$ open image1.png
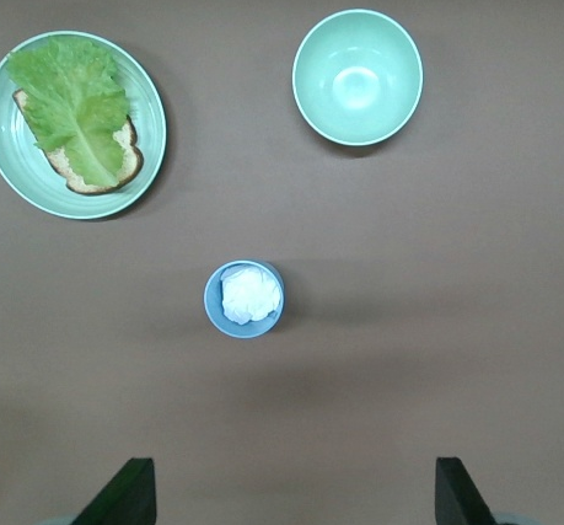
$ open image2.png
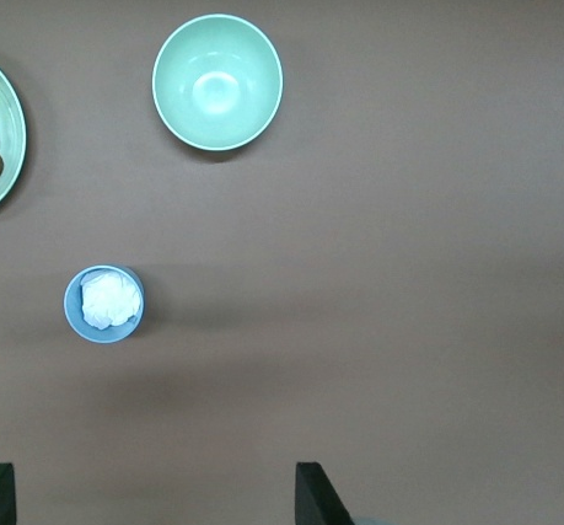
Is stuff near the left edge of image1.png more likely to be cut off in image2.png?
yes
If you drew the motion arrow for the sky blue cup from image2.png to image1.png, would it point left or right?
right
